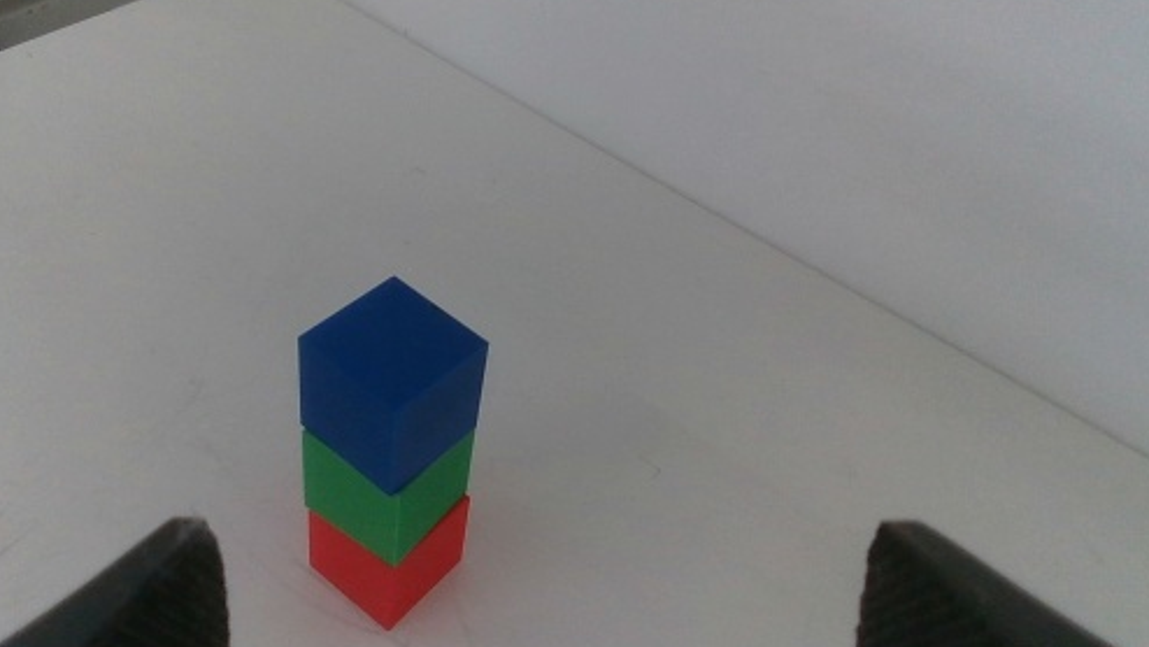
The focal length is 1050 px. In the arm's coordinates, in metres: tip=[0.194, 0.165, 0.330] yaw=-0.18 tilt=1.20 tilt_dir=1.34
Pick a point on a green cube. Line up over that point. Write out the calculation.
Green cube: at (387, 520)
Spot straight below the gripper: below the image
Error right in the image ~ -0.019 m
Error up in the image ~ 0.188 m
Image right, in the arm's axes = (cos(yaw), sin(yaw)) = (cos(-0.18), sin(-0.18)) = (0.984, -0.179)
Image up, in the arm's axes = (-sin(yaw), cos(yaw)) = (0.179, 0.984)
Move = error right * image right + error up * image up = -0.019 * (0.984, -0.179) + 0.188 * (0.179, 0.984) = (0.015, 0.188) m
New position = tip + move = (0.194, 0.165) + (0.015, 0.188) = (0.209, 0.353) m
Length of the move = sqrt(0.015**2 + 0.188**2) = 0.189 m
Lined up already (within 0.02 m)? 0.189 >= 0.02, so no
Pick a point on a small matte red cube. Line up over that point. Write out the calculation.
Small matte red cube: at (387, 587)
Spot straight below the gripper: below the image
Error right in the image ~ -0.016 m
Error up in the image ~ 0.191 m
Image right, in the arm's axes = (cos(yaw), sin(yaw)) = (cos(-0.18), sin(-0.18)) = (0.984, -0.179)
Image up, in the arm's axes = (-sin(yaw), cos(yaw)) = (0.179, 0.984)
Move = error right * image right + error up * image up = -0.016 * (0.984, -0.179) + 0.191 * (0.179, 0.984) = (0.018, 0.191) m
New position = tip + move = (0.194, 0.165) + (0.018, 0.191) = (0.212, 0.356) m
Length of the move = sqrt(0.018**2 + 0.191**2) = 0.192 m
Lined up already (within 0.02 m)? 0.192 >= 0.02, so no
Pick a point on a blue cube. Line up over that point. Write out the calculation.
Blue cube: at (391, 357)
Spot straight below the gripper: below the image
Error right in the image ~ -0.023 m
Error up in the image ~ 0.203 m
Image right, in the arm's axes = (cos(yaw), sin(yaw)) = (cos(-0.18), sin(-0.18)) = (0.984, -0.179)
Image up, in the arm's axes = (-sin(yaw), cos(yaw)) = (0.179, 0.984)
Move = error right * image right + error up * image up = -0.023 * (0.984, -0.179) + 0.203 * (0.179, 0.984) = (0.014, 0.204) m
New position = tip + move = (0.194, 0.165) + (0.014, 0.204) = (0.208, 0.369) m
Length of the move = sqrt(0.014**2 + 0.204**2) = 0.204 m
Lined up already (within 0.02 m)? 0.204 >= 0.02, so no
